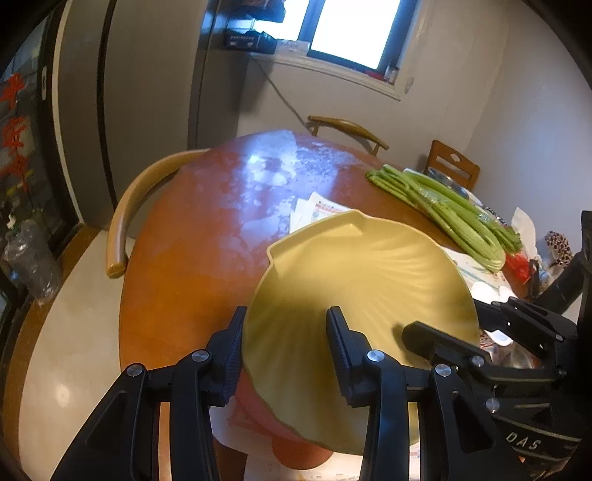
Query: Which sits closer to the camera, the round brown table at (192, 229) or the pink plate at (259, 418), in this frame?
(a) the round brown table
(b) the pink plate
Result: (b) the pink plate
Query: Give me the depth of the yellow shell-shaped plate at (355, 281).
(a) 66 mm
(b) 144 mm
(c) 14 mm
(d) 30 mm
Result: (b) 144 mm
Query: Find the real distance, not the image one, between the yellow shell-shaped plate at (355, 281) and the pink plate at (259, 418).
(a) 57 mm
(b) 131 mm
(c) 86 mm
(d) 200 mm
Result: (b) 131 mm
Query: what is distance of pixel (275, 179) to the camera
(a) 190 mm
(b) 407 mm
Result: (b) 407 mm
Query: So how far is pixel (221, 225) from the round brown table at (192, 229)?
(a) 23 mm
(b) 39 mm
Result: (b) 39 mm
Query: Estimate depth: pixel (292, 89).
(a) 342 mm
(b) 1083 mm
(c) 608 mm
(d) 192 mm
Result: (b) 1083 mm
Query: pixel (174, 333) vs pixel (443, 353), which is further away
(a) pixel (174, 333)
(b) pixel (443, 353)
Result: (a) pixel (174, 333)
